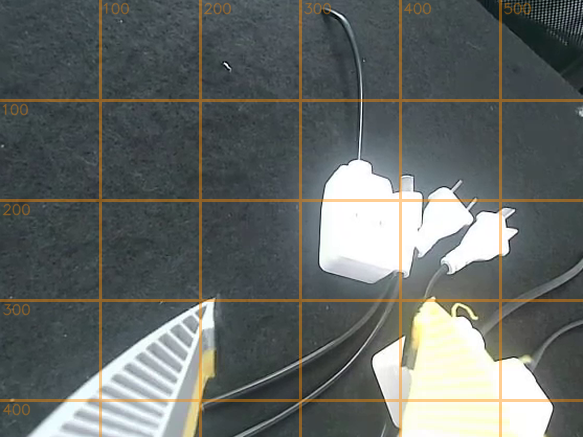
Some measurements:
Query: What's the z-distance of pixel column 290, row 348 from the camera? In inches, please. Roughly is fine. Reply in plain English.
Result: The camera sees pixel column 290, row 348 at a depth of 7 inches.
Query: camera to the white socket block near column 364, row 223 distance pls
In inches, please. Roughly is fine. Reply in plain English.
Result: From where the picture was taken, the white socket block near column 364, row 223 is about 8 inches away.
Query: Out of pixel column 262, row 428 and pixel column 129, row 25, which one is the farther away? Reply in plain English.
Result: Of the two, pixel column 262, row 428 and pixel column 129, row 25, the farther is pixel column 129, row 25.
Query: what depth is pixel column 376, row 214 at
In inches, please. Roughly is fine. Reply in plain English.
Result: Pixel column 376, row 214 lies at roughly 8 inches from the camera.
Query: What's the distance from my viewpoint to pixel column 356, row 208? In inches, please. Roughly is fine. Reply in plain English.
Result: Pixel column 356, row 208 is at a depth of 8 inches.
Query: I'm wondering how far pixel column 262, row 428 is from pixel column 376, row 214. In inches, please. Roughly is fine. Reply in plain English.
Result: The Euclidean distance from pixel column 376, row 214 to pixel column 262, row 428 measures 4 inches.
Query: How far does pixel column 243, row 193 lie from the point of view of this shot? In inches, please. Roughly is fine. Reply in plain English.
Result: In camera coordinates, pixel column 243, row 193 has a depth of 8 inches.
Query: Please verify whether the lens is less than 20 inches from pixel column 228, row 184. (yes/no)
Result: yes
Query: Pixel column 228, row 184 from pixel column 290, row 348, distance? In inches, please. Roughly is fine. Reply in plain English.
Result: The actual distance between pixel column 228, row 184 and pixel column 290, row 348 is close to 3 inches.
